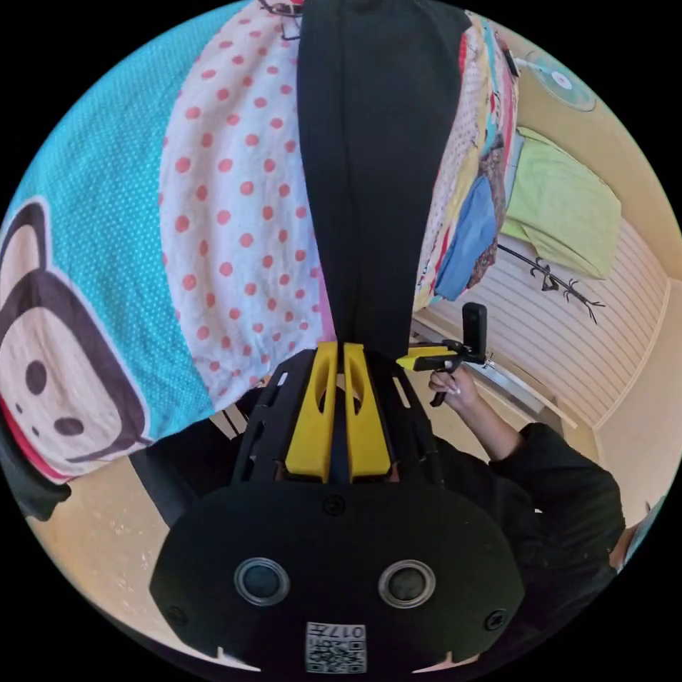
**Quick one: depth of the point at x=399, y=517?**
Close to 40 mm.

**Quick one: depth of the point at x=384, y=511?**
Close to 42 mm.

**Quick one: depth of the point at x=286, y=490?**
Close to 47 mm.

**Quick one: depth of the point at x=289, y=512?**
Close to 42 mm.

